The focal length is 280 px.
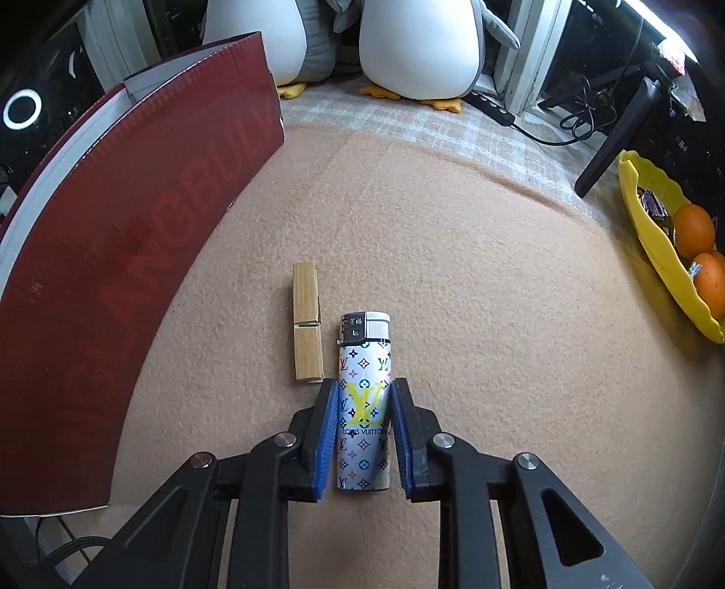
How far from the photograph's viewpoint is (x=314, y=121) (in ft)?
0.675

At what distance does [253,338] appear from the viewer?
0.443 feet

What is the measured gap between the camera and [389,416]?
11.2 centimetres

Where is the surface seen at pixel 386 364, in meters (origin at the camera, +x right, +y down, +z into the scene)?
(0.010, 0.021, 0.120)

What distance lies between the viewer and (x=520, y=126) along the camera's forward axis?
218mm

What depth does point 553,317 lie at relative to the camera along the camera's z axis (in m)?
0.140

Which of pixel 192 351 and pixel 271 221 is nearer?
pixel 192 351

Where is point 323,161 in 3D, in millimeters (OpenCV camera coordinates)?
(-29, -112, 181)

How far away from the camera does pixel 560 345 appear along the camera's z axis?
134 mm

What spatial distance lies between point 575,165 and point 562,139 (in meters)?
0.045

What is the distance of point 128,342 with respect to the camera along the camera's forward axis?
0.113 m

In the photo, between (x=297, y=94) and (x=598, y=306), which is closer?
(x=598, y=306)

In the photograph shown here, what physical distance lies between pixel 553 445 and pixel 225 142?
0.257m

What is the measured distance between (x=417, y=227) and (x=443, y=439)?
0.123m

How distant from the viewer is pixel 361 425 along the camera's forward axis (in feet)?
0.353

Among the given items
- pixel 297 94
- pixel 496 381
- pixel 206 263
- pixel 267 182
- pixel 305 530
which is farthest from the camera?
pixel 297 94

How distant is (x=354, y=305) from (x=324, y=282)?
2.1 cm

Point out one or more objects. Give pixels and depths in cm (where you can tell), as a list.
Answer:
- yellow dish (652, 245)
- wooden clothespin (306, 324): 12.7 cm
- white lighter (364, 363): 11.6 cm
